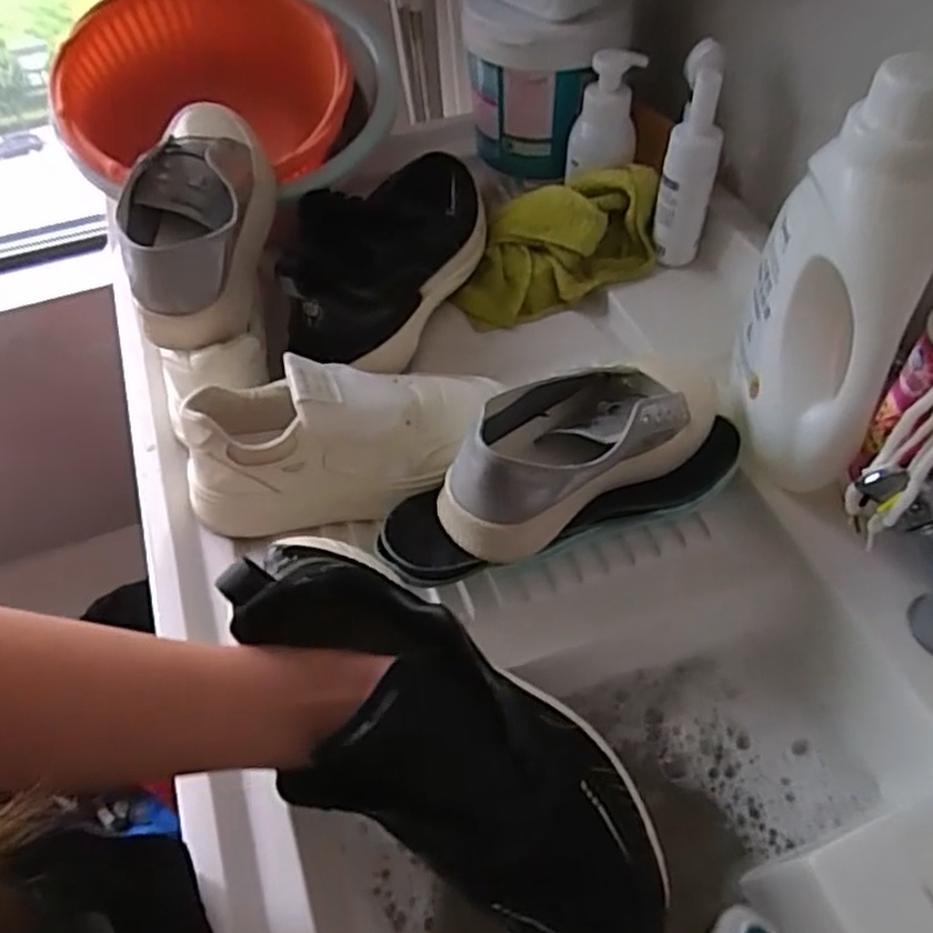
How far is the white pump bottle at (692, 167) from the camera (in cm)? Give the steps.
Opposite edges: (717, 43), (668, 266)
True size across the view ≈ 21.2 cm
Size in the image = √((717 − 668)² + (266 − 43)²) = 228 px
Focal length ≈ 760 px
Distance = focal length × true size ÷ size in the image = 760 × 21.2 ÷ 228 = 70.7 cm
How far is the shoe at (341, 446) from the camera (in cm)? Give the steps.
Opposite edges: (183, 434), (501, 389)
True size across the view ≈ 24.1 cm
Size in the image = √((501 − 183)² + (434 − 389)²) = 321 px
Distance = focal length × true size ÷ size in the image = 760 × 24.1 ÷ 321 = 57.1 cm
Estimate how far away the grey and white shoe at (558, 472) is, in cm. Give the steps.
Opposite edges: (442, 526), (699, 372)
True size across the view ≈ 21.4 cm
Size in the image = √((699 − 442)² + (526 − 372)²) = 300 px
Distance = focal length × true size ÷ size in the image = 760 × 21.4 ÷ 300 = 54.2 cm
